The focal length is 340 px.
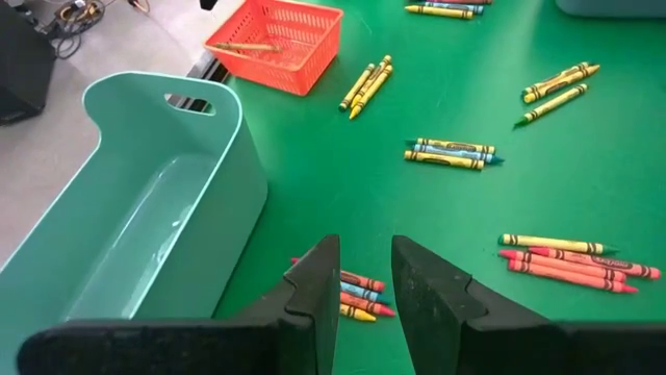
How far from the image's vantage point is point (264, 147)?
0.403 metres

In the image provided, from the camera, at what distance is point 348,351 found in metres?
0.281

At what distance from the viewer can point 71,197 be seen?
32.5 centimetres

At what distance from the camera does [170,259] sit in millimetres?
220

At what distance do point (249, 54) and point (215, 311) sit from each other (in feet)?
1.146

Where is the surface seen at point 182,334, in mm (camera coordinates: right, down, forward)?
(-16, 15, 35)

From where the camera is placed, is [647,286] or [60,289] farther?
[60,289]

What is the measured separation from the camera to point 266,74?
0.421m

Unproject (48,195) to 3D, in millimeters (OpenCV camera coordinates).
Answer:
(-1397, 23, 1619)

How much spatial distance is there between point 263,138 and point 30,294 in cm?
27.1

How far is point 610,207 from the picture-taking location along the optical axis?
30.0 cm

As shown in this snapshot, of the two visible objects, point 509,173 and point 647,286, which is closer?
point 647,286

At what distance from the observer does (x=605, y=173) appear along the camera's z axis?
0.316m

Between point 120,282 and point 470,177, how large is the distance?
1.227ft

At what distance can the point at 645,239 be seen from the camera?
283mm

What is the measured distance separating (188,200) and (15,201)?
188.7cm

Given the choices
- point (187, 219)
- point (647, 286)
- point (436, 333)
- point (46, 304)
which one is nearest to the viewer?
point (436, 333)

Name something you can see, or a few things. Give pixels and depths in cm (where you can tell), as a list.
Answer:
- orange basket [313,43]
- teal bin [136,229]: 37.2 cm
- crayons [354,292]: 29.8 cm
